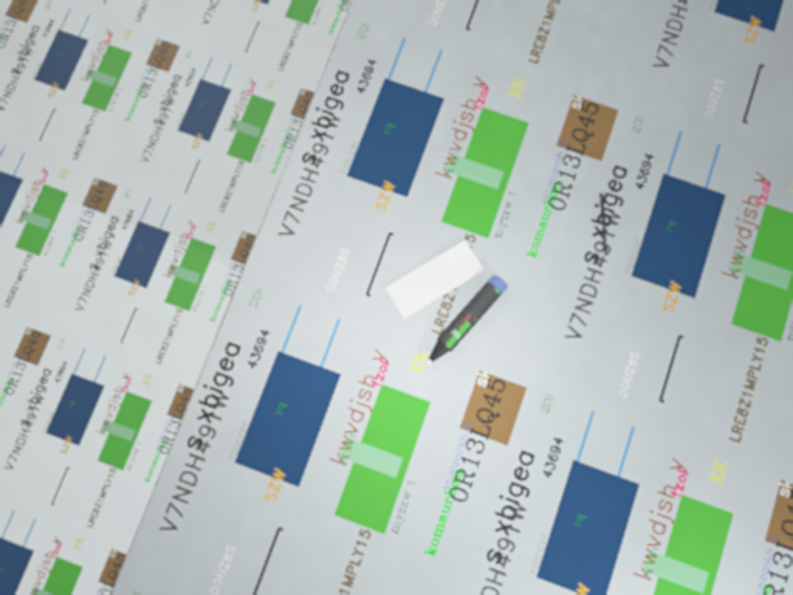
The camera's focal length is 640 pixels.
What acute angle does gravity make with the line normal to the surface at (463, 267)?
0°.
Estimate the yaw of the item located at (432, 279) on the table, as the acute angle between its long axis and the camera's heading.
59°.
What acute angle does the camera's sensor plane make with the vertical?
81°.
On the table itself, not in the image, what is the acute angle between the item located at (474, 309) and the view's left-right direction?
48°.
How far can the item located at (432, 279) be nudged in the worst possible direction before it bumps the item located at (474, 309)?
0.9 cm.
